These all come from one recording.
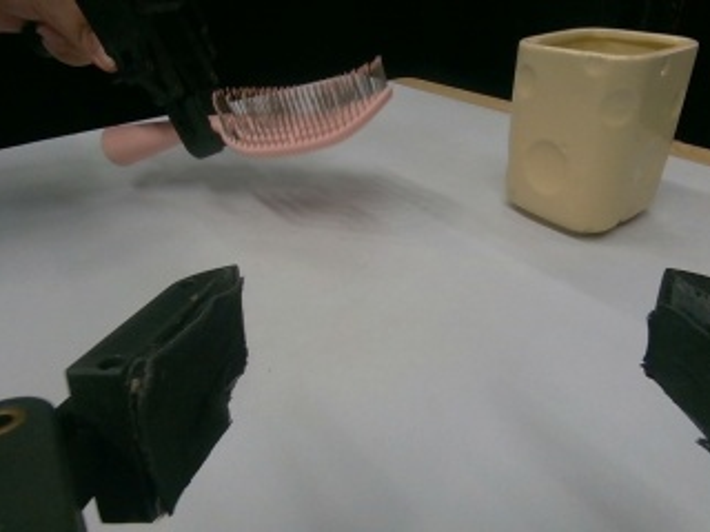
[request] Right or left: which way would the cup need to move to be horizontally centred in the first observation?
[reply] left
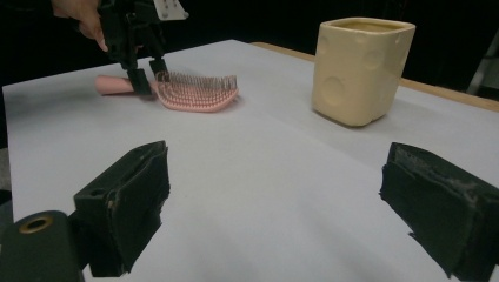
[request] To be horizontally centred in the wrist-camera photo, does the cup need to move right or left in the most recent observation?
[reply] left
